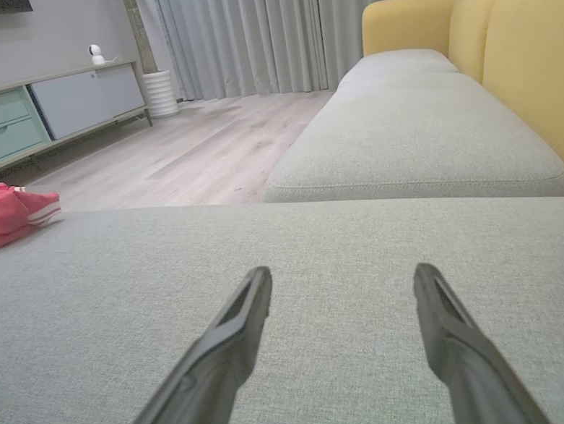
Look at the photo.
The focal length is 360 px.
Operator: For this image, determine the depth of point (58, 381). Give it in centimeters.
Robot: Point (58, 381) sits about 26.0 centimeters away.
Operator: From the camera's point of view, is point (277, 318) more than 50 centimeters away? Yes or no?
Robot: No.
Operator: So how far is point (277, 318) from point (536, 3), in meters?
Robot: 1.035 meters or so.
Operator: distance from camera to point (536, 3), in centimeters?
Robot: It's roughly 82.6 centimeters from the lens.
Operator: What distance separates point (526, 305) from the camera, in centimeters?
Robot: Roughly 22.9 centimeters.
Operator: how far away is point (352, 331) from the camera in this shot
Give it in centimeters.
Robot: Depth: 24.0 centimeters.
